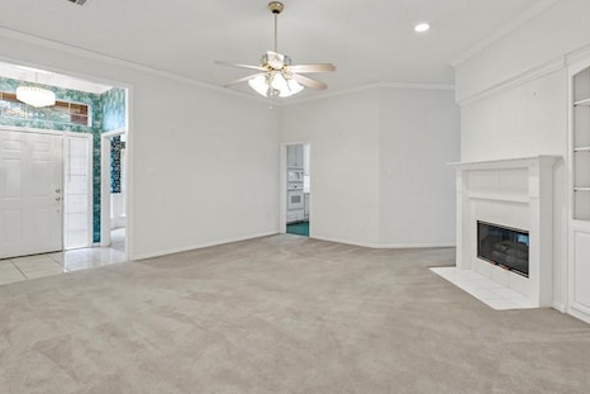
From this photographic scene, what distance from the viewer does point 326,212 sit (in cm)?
666

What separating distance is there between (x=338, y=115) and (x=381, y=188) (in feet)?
5.50

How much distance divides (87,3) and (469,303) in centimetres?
477

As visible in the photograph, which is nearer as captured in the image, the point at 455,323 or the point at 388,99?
the point at 455,323

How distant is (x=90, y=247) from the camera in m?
6.29

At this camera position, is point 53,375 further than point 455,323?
No

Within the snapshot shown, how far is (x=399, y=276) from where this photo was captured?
4.13 meters

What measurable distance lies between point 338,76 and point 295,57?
119cm

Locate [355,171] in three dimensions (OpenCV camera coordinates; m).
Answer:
(1.16, -0.50, 6.18)

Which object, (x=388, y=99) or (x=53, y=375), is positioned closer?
(x=53, y=375)

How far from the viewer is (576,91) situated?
272 cm

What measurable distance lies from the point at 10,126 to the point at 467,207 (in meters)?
6.99

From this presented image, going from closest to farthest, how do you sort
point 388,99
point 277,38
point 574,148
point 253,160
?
point 574,148, point 277,38, point 388,99, point 253,160

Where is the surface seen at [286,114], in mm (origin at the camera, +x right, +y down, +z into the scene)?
(-150, -1851, 7320)

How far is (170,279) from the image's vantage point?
4.27 metres

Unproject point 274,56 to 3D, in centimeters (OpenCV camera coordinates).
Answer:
(-18, -129, 299)

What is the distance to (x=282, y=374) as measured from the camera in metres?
2.19

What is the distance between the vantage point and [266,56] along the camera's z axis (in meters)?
2.98

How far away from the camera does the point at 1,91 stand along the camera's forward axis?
5.49 m

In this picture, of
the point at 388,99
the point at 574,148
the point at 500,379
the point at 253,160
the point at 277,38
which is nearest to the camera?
the point at 500,379

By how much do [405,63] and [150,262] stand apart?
15.6 feet

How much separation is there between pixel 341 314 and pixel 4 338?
2662 mm

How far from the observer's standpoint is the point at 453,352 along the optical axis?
235cm
